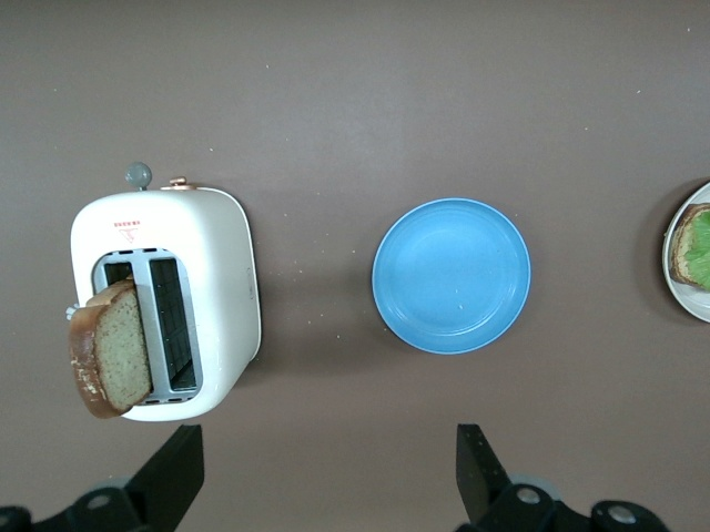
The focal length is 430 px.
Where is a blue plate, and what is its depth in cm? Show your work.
Position in the image: (452, 261)
Edge pixels: (373, 276), (529, 276)
Size in the image = 529 − 373 = 156 px
Real size ≈ 19.7 cm
Depth = focal length × real size / size in the image = 430 × 19.7 / 156 = 54.3 cm
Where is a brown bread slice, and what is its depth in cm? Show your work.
Position in the image: (107, 340)
Edge pixels: (98, 293), (119, 415)
Size in the image = √((119 − 98)² + (415 − 293)²) = 124 px
Real size ≈ 10.3 cm
Depth = focal length × real size / size in the image = 430 × 10.3 / 124 = 35.7 cm
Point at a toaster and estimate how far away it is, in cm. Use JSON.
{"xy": [179, 237], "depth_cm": 38.6}
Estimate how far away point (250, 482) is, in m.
0.607
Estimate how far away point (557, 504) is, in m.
0.101
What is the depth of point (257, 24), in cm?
50.4
